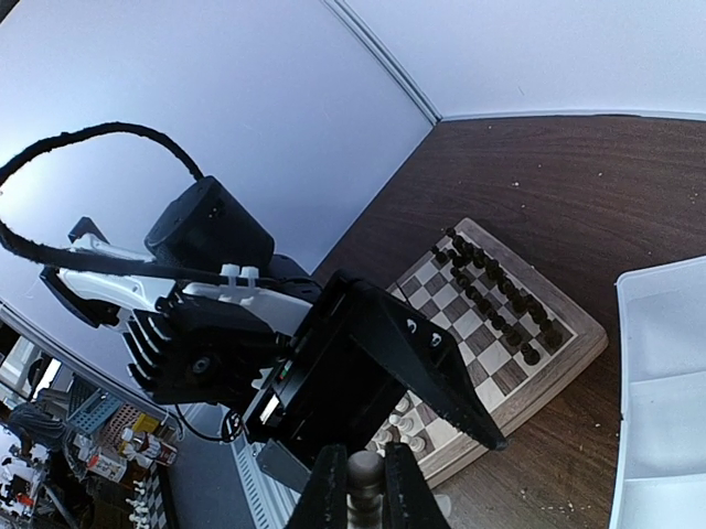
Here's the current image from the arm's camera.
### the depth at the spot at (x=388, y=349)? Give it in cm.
14.4

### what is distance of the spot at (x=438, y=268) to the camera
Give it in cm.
51.0

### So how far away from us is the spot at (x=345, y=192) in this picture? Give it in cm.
86.6

